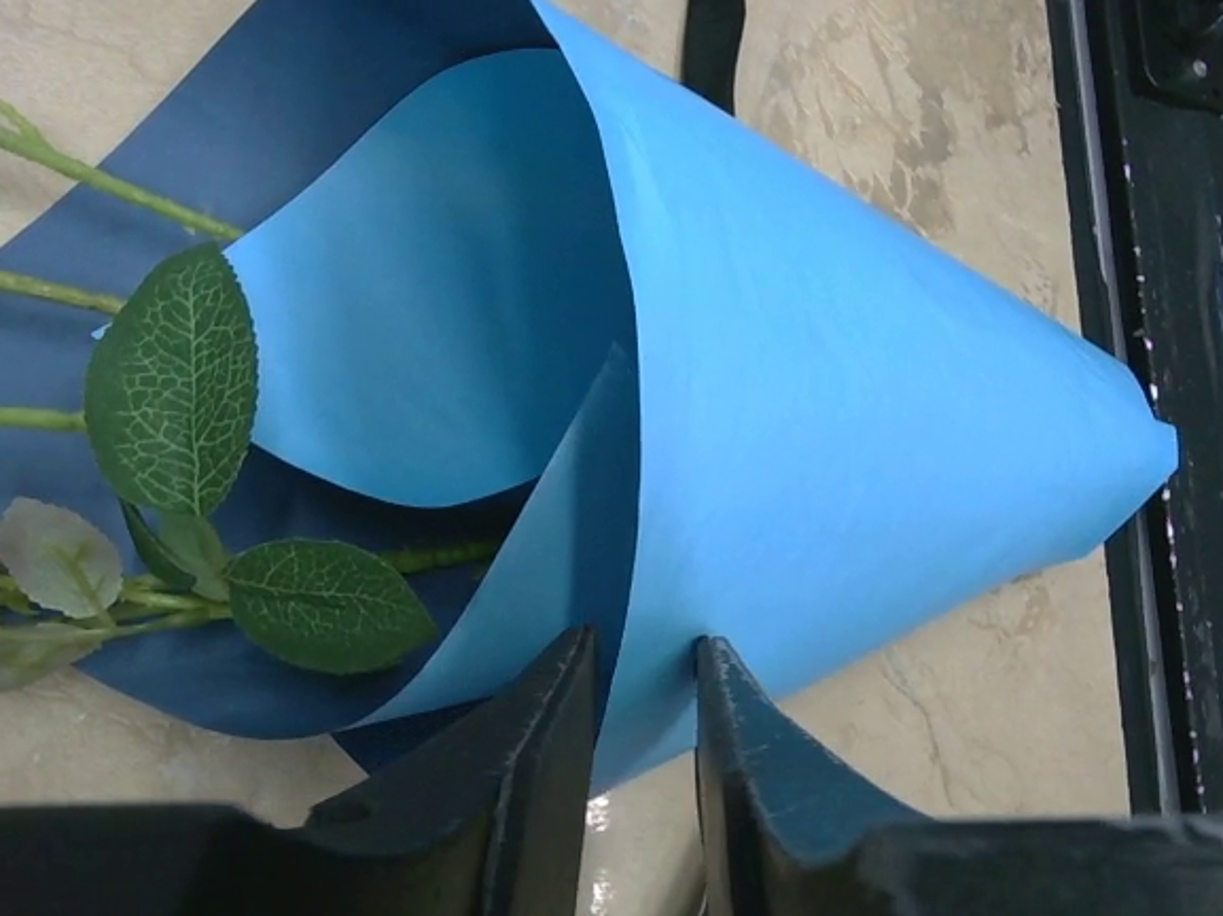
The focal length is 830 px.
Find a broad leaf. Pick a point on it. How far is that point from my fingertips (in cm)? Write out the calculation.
Where the fingertips would meet: pixel (646, 652), depth ≈ 14.8 cm
Broad leaf: pixel (172, 380), depth ≈ 14.5 cm
Forward = object depth − fingertip depth = 14.5 − 14.8 = -0.3 cm
Right of the fingertips ≈ -8.4 cm
Down from the fingertips ≈ -4.8 cm
Straight-line distance = √(forward² + right² + down²) = √((-0.3)² + (-8.4)² + (-4.8)²) = 9.7 cm
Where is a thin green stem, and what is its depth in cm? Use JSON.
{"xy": [22, 285], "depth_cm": 20.0}
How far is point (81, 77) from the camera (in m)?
0.223
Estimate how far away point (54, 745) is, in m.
0.199
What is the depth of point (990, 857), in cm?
3.3
